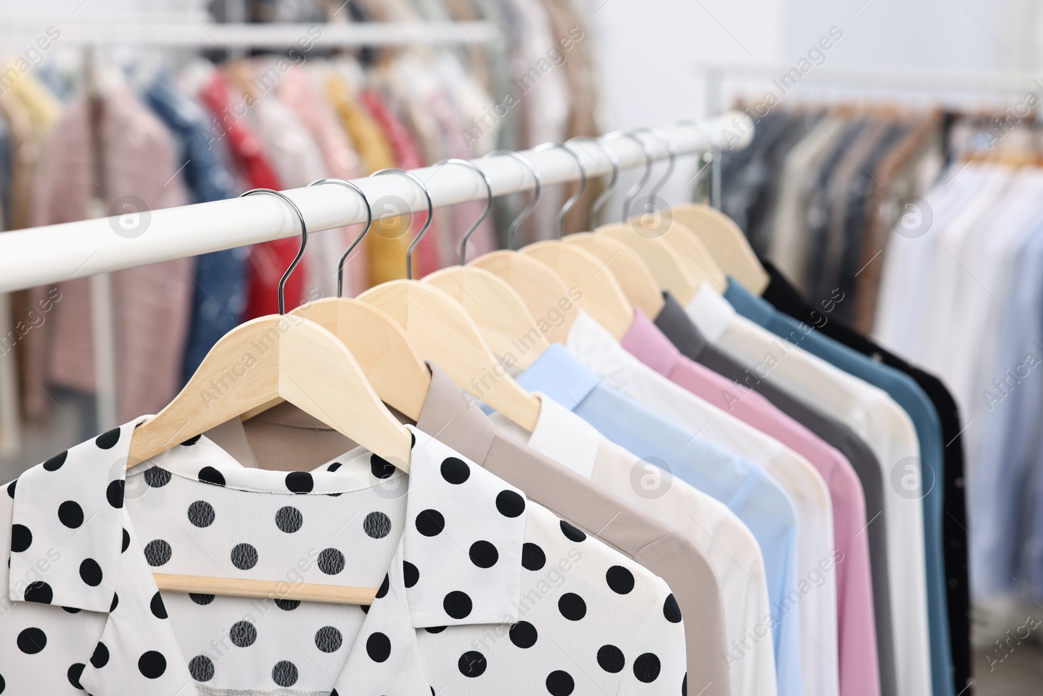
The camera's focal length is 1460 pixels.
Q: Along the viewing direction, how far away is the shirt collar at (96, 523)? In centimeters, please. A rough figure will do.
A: 101
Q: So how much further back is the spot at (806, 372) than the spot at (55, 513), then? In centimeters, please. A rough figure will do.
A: 29
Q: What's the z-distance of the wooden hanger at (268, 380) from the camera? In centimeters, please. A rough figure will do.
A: 101
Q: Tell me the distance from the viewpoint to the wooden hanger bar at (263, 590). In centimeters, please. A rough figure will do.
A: 103
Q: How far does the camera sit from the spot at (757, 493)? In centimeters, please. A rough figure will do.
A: 114
